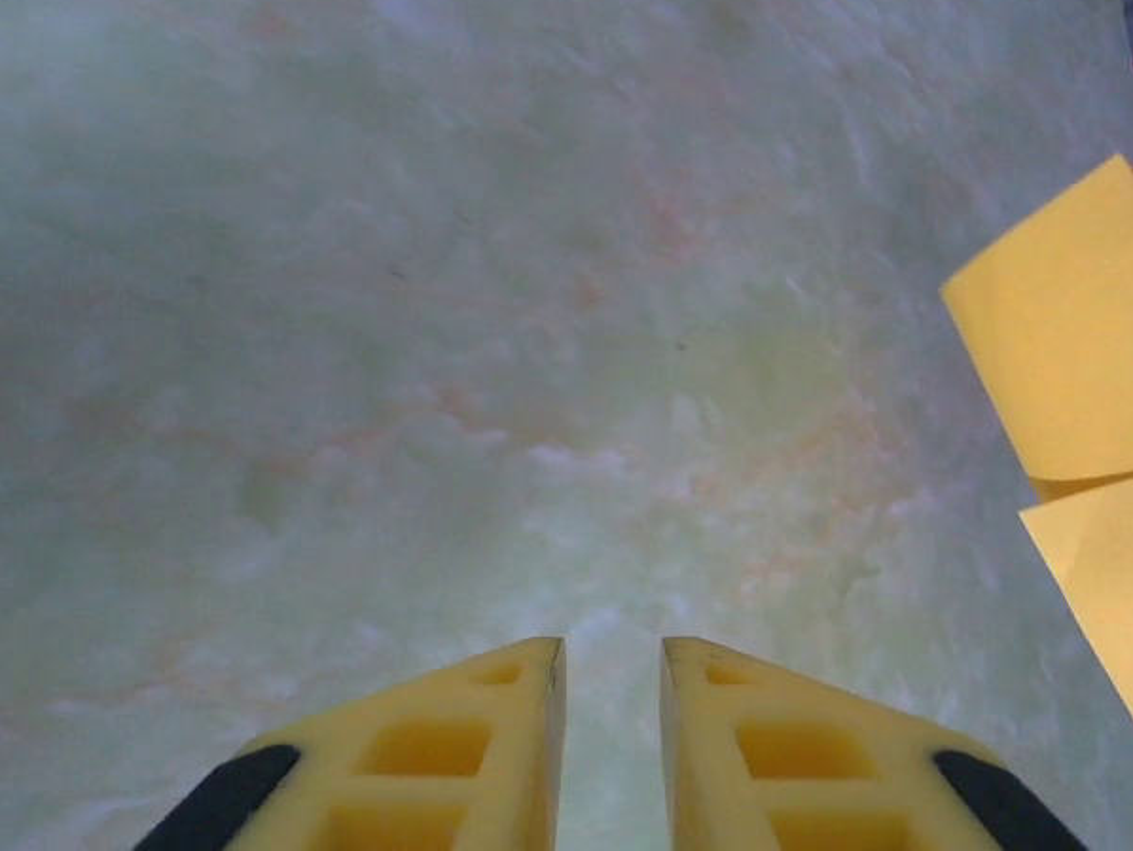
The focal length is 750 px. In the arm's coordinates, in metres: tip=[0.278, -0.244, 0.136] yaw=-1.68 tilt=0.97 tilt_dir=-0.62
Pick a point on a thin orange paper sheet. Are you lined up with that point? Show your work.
Thin orange paper sheet: at (1082, 311)
Going straight down, the gripper lands at: (338, 619)
Gap right in the image: about 0.221 m
Gap up in the image: about 0.110 m
Image right, in the arm's axes = (cos(yaw), sin(yaw)) = (cos(-1.68), sin(-1.68)) = (-0.109, -0.994)
Image up, in the arm's axes = (-sin(yaw), cos(yaw)) = (0.994, -0.109)
Move = gap right * image right + gap up * image up = 0.221 * (-0.109, -0.994) + 0.110 * (0.994, -0.109) = (0.085, -0.232) m
Target = tip + move = (0.278, -0.244) + (0.085, -0.232) = (0.363, -0.476) m
Length of the move = sqrt(0.085^2 + (-0.232)^2) = 0.247 m
Lined up (within 0.02 m)? 0.247 >= 0.02, so no
